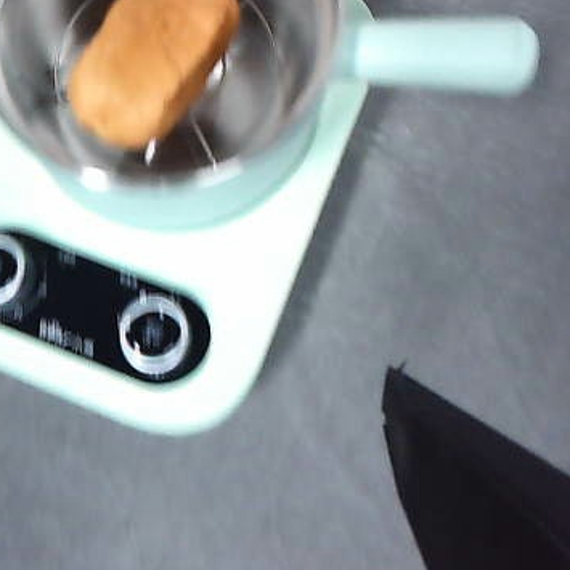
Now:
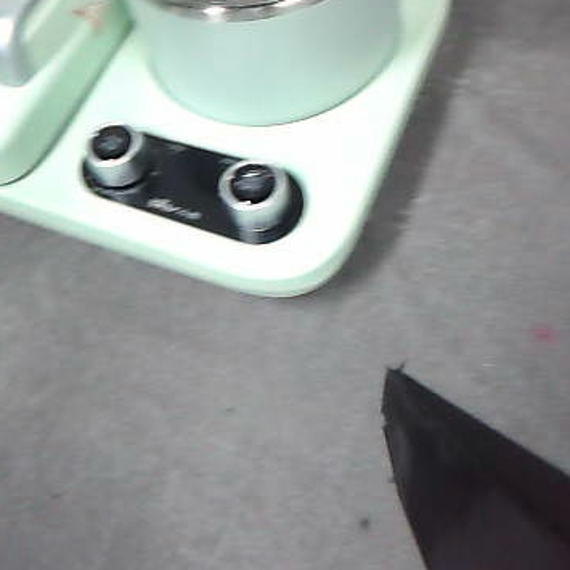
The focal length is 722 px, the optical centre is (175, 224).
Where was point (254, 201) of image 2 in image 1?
[154, 352]
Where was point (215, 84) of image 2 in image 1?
[110, 208]
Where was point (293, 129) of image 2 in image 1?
[196, 239]
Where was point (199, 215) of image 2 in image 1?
[95, 346]
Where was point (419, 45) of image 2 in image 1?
[337, 135]
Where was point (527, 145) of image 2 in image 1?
[436, 224]
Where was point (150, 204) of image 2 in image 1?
[37, 329]
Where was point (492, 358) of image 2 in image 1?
[382, 472]
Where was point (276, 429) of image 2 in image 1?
[176, 546]
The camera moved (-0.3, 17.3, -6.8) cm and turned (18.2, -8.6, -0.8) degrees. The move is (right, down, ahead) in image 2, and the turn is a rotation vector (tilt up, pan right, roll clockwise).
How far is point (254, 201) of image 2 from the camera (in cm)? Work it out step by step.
Same point in image 1: (154, 352)
Lens distortion: small
Without the rotation = (154, 352) rotated by (-18.2, 8.6, 0.8) degrees = (264, 615)
Disparity in y = 615 − 201 = 414 px
Pixels from centre = 615 − 224 = 391 px
Depth = (focal length × move down − pixels from centre × move ahead) ÷ disparity = (722 × 17.3 − 391 × (-6.8)) ÷ 414 = (12490.6 − (-2658.8)) ÷ 414 = 15149.4 ÷ 414 = 36.6 cm
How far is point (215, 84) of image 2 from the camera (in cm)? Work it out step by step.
Same point in image 1: (110, 208)
Lens distortion: small
Without the rotation = (110, 208) rotated by (-18.2, 8.6, 0.8) degrees = (218, 444)
Disparity in y = 444 − 84 = 360 px
Pixels from centre = 444 − 224 = 220 px
Depth = (focal length × move down − pixels from centre × move ahead) ÷ disparity = (722 × 17.3 − 220 × (-6.8)) ÷ 360 = (12490.6 − (-1496)) ÷ 360 = 13986.6 ÷ 360 = 38.9 cm
